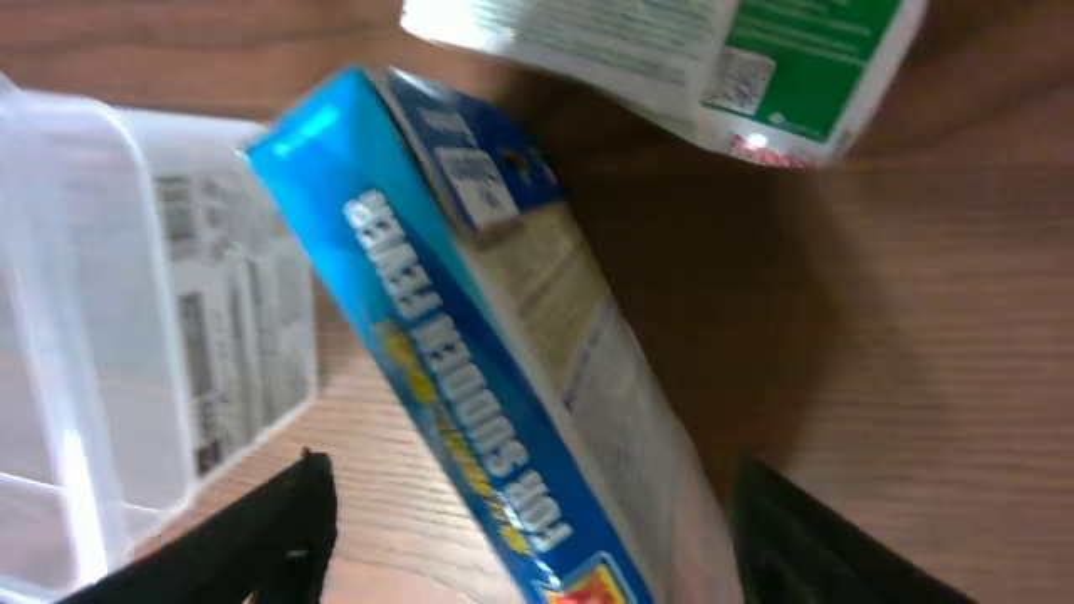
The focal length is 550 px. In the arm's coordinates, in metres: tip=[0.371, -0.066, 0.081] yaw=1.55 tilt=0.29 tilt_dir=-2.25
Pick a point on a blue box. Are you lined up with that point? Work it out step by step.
Blue box: at (505, 359)
Spot straight below the gripper: (530, 499)
Offset right in the picture ≈ -0.004 m
Offset up in the picture ≈ 0.027 m
Picture right, in the arm's axes = (cos(yaw), sin(yaw)) = (cos(1.55), sin(1.55)) = (0.021, 1.000)
Picture up, in the arm's axes = (-sin(yaw), cos(yaw)) = (-1.000, 0.021)
Move = offset right * picture right + offset up * picture up = -0.004 * (0.021, 1.000) + 0.027 * (-1.000, 0.021) = (-0.027, -0.003) m
New position = tip + move = (0.371, -0.066) + (-0.027, -0.003) = (0.344, -0.069) m
Length of the move = sqrt((-0.027)^2 + (-0.003)^2) = 0.027 m
Lined up (within 0.02 m)? 0.027 >= 0.02, so no
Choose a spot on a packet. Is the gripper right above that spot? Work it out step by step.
Packet: at (705, 52)
Spot straight below the gripper: (530, 499)
Offset right in the picture ≈ 0.027 m
Offset up in the picture ≈ 0.088 m
Picture right, in the arm's axes = (cos(yaw), sin(yaw)) = (cos(1.55), sin(1.55)) = (0.021, 1.000)
Picture up, in the arm's axes = (-sin(yaw), cos(yaw)) = (-1.000, 0.021)
Move = offset right * picture right + offset up * picture up = 0.027 * (0.021, 1.000) + 0.088 * (-1.000, 0.021) = (-0.087, 0.029) m
New position = tip + move = (0.371, -0.066) + (-0.087, 0.029) = (0.284, -0.037) m
Length of the move = sqrt((-0.087)^2 + 0.029^2) = 0.092 m
Lined up (within 0.02 m)? 0.092 >= 0.02, so no
